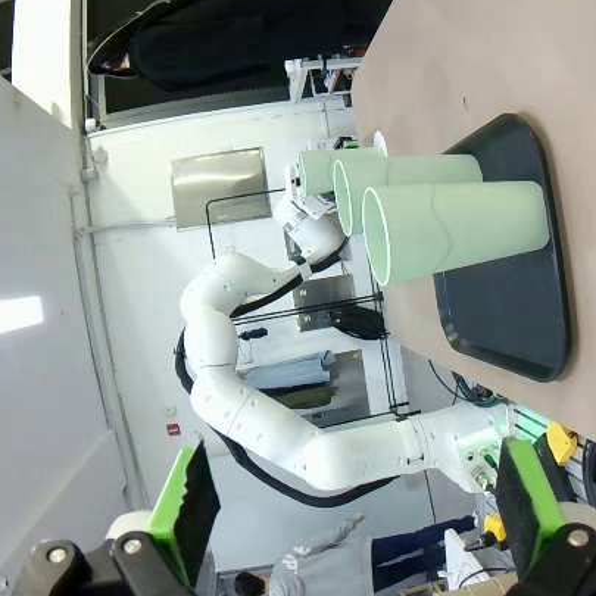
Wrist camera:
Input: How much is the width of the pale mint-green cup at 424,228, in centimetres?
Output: 7.0 centimetres.
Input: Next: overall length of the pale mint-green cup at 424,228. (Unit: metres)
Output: 0.168 metres.
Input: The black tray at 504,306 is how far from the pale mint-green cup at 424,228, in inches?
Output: 8.2 inches.
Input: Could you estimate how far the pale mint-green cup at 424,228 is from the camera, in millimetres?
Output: 421 millimetres.
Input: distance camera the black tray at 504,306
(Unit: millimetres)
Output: 583 millimetres.
